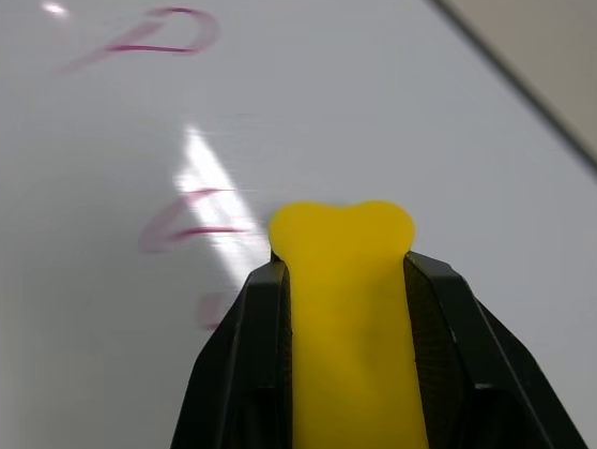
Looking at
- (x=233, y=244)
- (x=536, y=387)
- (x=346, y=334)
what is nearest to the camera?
(x=536, y=387)

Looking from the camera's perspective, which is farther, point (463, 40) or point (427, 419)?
point (463, 40)

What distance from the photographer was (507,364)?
0.208 ft

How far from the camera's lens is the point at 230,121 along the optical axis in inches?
6.73

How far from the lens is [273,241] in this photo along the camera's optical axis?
0.102 m

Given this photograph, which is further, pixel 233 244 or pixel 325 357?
pixel 233 244

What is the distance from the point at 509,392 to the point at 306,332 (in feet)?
0.129

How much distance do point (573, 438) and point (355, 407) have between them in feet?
0.115

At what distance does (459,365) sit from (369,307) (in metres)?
0.028

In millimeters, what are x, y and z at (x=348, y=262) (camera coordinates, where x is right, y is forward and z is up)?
(11, 96, -9)

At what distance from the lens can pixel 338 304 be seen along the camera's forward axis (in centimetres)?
9.0

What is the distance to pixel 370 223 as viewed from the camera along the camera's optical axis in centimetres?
10.5

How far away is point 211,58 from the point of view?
0.182m

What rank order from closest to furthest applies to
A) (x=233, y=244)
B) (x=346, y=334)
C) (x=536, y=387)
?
1. (x=536, y=387)
2. (x=346, y=334)
3. (x=233, y=244)

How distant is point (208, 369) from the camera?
6.5 cm

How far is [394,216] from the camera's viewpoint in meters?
0.106

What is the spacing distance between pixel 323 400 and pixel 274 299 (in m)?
0.022

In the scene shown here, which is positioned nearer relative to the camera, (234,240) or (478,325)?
(478,325)

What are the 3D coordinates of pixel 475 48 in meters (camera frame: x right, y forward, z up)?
(0.078, 0.184, 0.077)

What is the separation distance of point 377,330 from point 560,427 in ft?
0.119

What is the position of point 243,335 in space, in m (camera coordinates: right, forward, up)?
(-0.009, 0.067, -0.018)

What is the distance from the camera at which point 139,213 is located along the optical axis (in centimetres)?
15.2

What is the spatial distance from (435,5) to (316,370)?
174 mm
